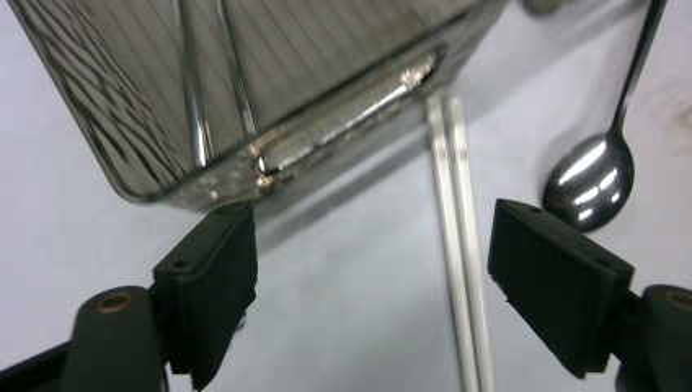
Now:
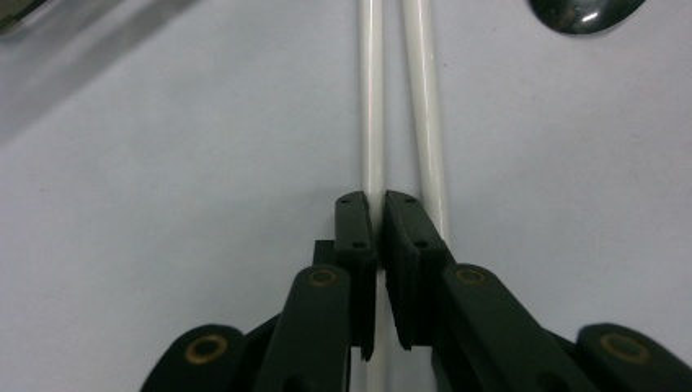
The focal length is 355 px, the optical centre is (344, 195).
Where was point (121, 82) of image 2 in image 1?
[297, 247]
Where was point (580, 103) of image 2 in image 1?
hidden
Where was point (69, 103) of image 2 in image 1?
[263, 258]
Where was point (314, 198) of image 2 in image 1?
[413, 327]
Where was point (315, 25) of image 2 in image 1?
[417, 219]
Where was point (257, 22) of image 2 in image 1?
[382, 215]
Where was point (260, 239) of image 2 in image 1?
[377, 353]
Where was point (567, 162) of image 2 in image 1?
hidden
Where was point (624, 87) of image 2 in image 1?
hidden
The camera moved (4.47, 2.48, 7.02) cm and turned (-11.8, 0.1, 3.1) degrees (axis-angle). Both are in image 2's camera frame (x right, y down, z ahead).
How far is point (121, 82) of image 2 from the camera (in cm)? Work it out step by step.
In image 1: (297, 247)
Lens distortion: small
Corrected for the turn = (297, 247) rotated by (11.8, -0.1, -3.1) degrees = (298, 176)
Disparity in x = 298 - 121 = 177 px
Pixels from centre = 298 - 344 = -46 px
Depth = (focal length × move right - pixels from centre × move ahead) / disparity = (355 × 4.47 - (-46) × 7.02) / 177 = (1586.85 - (-322.92)) / 177 = 1909.77 / 177 = 10.8 cm
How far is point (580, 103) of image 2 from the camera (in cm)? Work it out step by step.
In image 1: hidden, so can't triangulate
Depth ≈ 10.8 cm
